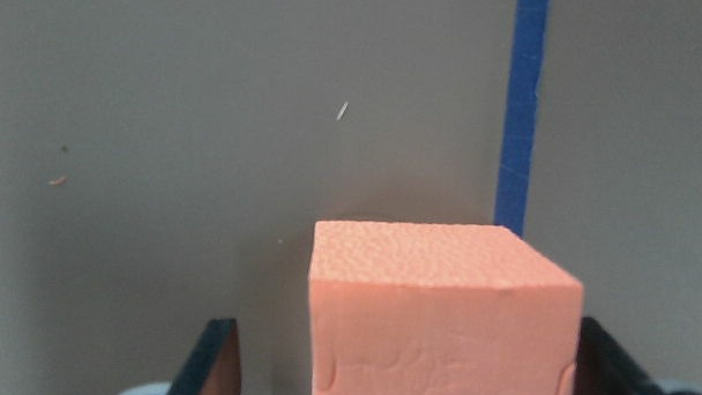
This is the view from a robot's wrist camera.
How should the TCP move, along its own three axes, to reach the orange block?
Right: 0.8 centimeters, then up: 2.3 centimeters, then back: 4.3 centimeters.

